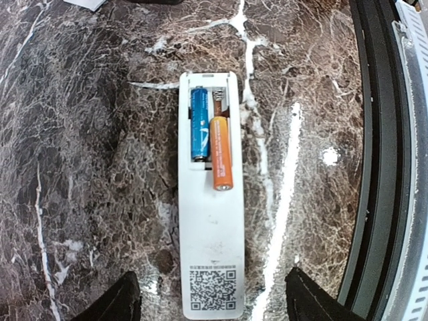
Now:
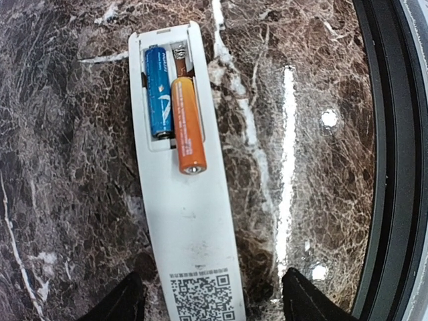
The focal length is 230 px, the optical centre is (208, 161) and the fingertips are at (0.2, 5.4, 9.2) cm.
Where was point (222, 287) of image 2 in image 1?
[229, 280]
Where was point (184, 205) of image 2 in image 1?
[210, 213]
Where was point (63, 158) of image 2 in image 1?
[106, 163]
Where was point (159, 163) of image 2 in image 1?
[195, 179]
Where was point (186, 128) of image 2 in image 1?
[221, 157]
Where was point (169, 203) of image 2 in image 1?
[198, 210]
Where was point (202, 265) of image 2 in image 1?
[217, 261]
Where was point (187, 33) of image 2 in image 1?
[227, 81]
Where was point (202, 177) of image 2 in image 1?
[227, 194]
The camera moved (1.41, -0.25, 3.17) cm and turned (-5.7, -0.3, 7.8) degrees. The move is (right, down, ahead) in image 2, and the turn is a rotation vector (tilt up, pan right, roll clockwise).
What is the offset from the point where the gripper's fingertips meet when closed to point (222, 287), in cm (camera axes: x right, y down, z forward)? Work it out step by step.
Same point in image 1: (229, 280)
Lens distortion: significant, but it mostly cancels in the depth
With the camera's turn undone = (229, 280) rotated by (5.7, 0.3, -7.8) degrees = (243, 249)
Shift in y = 249 − 287 = -38 px
Pixels from centre = 249 − 161 = 88 px
Depth = (focal length × move down − pixels from centre × move ahead) ÷ shift = (230 × (-0.25) − 88 × 3.17) ÷ (-38) = (-57.5 − 278.96) ÷ (-38) = -336.46 ÷ (-38) = 8.9 cm
Right of the camera ≈ 0.6 cm
Down from the camera ≈ 5.4 cm
Offset = (right, down, depth) − fingertips = (0.6, 5.4, 8.9) − (0.2, 5.4, 9.2) = (0.4, 0.0, -0.3) cm
Would the fingertips close on that exact spot? yes
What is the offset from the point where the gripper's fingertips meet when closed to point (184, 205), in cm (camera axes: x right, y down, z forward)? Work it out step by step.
Same point in image 1: (210, 213)
Lens distortion: small
With the camera's turn undone = (210, 213) rotated by (5.7, 0.3, -7.8) degrees = (217, 189)
Shift in x = 217 − 184 = 33 px
Pixels from centre = 217 − 208 = 9 px
Depth = (focal length × move right − pixels from centre × move ahead) ÷ shift = (230 × 1.41 − 9 × 3.17) ÷ 33 = (324.3 − 28.53) ÷ 33 = 295.77 ÷ 33 = 9.0 cm
Right of the camera = (x − centre x) × depth ÷ focal length = (184 − 208) × 9.0 ÷ 230 = -0.9 cm
Down from the camera = (y − centre y) × depth ÷ focal length = (205 − 161) × 9.0 ÷ 230 = 1.7 cm
Offset = (right, down, depth) − fingertips = (-0.9, 1.7, 9.0) − (0.2, 5.4, 9.2) = (-1.1, -3.7, -0.2) cm
Would the fingertips close on that exact spot? no
